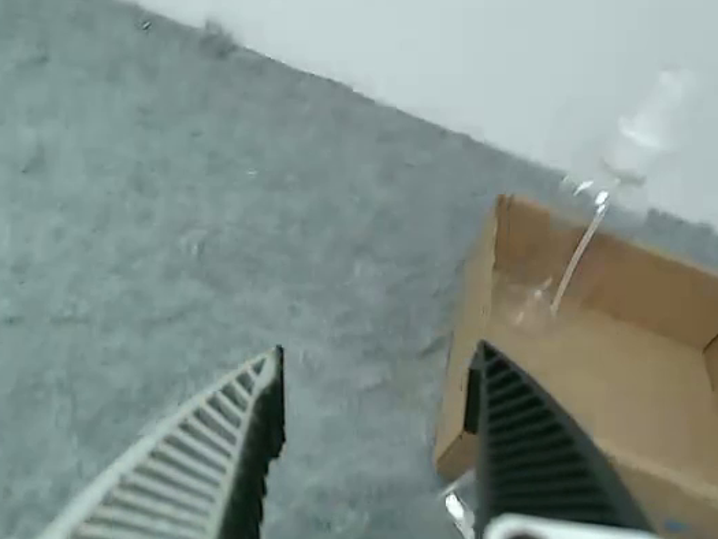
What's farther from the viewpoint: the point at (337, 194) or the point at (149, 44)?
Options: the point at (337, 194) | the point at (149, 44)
the point at (149, 44)
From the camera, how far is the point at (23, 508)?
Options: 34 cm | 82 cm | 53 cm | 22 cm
22 cm
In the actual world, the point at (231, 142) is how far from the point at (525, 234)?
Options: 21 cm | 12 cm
21 cm
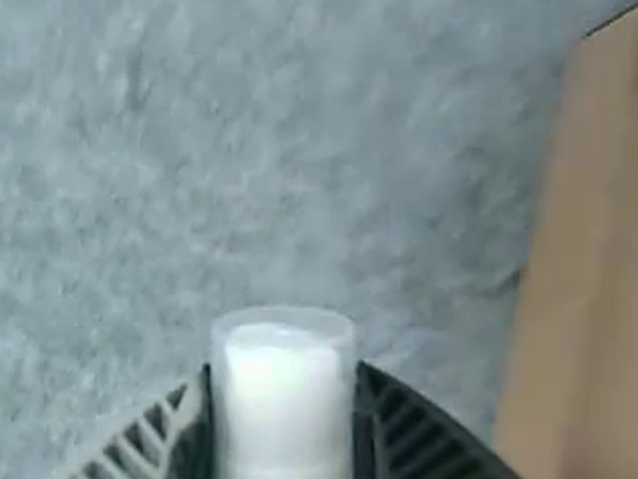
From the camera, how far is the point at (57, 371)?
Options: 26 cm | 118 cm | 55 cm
26 cm
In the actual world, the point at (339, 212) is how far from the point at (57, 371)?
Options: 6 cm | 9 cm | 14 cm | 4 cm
9 cm
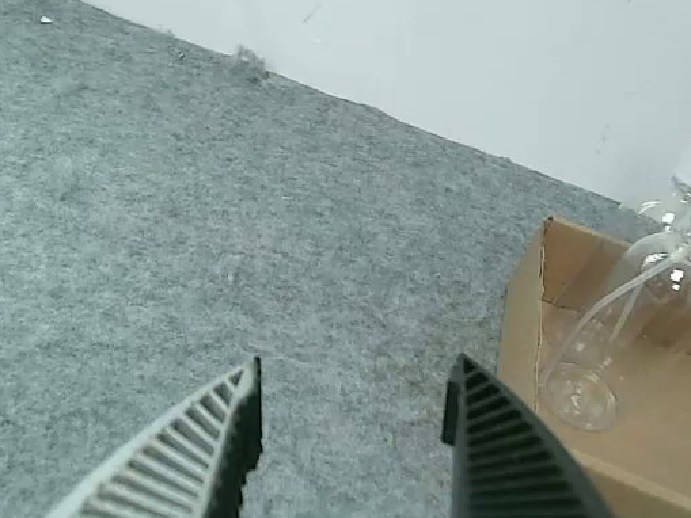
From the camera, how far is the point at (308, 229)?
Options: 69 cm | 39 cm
39 cm
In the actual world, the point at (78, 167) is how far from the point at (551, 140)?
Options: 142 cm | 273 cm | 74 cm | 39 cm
39 cm
